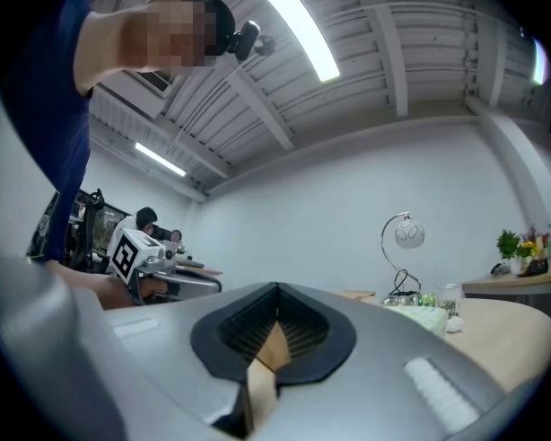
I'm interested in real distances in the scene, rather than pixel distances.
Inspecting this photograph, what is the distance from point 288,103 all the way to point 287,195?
1.331m

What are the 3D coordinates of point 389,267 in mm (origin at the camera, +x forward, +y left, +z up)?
(908, -970, -400)

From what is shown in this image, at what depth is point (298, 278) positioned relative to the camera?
1322 mm

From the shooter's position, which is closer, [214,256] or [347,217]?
[347,217]

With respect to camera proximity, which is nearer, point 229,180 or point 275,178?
point 275,178

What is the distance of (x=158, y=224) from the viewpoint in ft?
9.333

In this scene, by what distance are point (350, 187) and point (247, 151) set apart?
207.1 centimetres

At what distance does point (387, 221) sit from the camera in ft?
3.378

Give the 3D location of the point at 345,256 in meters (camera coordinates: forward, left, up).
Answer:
(1.149, -0.654, -0.336)

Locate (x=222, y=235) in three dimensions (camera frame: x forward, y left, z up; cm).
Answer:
(233.6, 96.4, -27.7)

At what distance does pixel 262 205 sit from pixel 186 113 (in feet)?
7.021

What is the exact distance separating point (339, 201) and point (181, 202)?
3925 millimetres

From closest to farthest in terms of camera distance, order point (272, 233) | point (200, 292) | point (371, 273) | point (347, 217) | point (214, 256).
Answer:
point (200, 292) < point (371, 273) < point (347, 217) < point (272, 233) < point (214, 256)

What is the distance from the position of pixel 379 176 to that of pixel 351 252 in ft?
2.825

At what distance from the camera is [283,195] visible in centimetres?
183.1

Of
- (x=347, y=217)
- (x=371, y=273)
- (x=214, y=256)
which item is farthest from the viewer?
(x=214, y=256)

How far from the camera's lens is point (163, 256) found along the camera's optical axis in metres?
0.190

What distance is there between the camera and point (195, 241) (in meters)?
2.912

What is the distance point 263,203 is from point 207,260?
152.5 cm

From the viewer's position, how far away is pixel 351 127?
145.6 centimetres

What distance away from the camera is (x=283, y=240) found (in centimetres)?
158.9

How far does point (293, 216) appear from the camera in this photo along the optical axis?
1615 millimetres

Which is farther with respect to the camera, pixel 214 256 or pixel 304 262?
pixel 214 256
